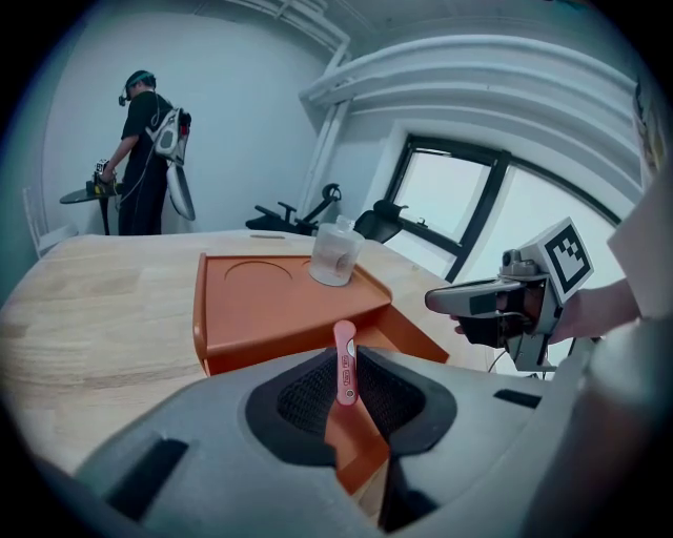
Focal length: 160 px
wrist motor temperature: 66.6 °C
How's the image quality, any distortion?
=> It's a fisheye view with dark corners and strong curving, but most of the scene is clear enough to make out.
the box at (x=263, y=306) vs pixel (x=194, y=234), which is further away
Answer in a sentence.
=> Looking at the box at (x=263, y=306) and pixel (x=194, y=234), the one further back is pixel (x=194, y=234).
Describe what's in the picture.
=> A gripper holds a small pinkish-red item over an orange tray on a wooden table, with a second hand-held gripper on the right and a person wearing a backpack device standing at a small round table behind.
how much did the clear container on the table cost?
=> Can't tell its price from a photo.
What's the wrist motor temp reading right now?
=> The wrist motor temperature reads 66.6 °C.
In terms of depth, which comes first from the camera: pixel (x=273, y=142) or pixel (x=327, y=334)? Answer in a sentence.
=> Between pixel (x=327, y=334) and pixel (x=273, y=142), the nearer to the camera turns out to be pixel (x=327, y=334).
